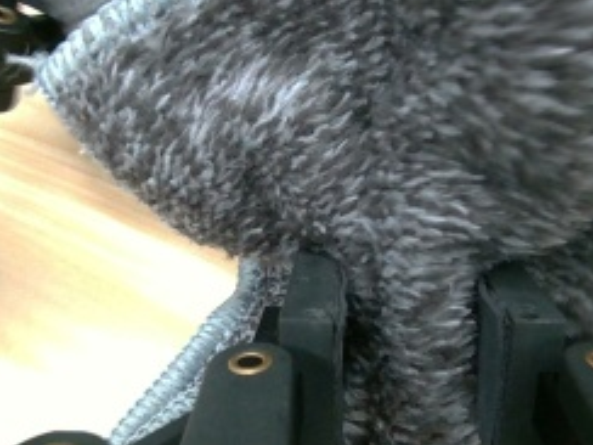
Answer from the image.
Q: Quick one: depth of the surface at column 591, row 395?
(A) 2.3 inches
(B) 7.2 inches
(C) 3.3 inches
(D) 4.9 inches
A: A
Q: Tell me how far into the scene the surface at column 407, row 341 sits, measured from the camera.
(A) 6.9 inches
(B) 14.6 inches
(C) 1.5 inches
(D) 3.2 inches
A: D
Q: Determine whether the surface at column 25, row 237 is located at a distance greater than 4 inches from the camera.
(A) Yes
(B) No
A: A
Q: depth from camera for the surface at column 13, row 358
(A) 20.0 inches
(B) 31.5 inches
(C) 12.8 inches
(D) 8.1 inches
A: D
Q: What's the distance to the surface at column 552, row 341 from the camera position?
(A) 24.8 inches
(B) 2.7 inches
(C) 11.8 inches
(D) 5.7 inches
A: B
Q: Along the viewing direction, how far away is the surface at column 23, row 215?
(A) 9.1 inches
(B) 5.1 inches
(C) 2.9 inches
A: A
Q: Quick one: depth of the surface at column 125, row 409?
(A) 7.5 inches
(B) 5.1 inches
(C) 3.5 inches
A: A
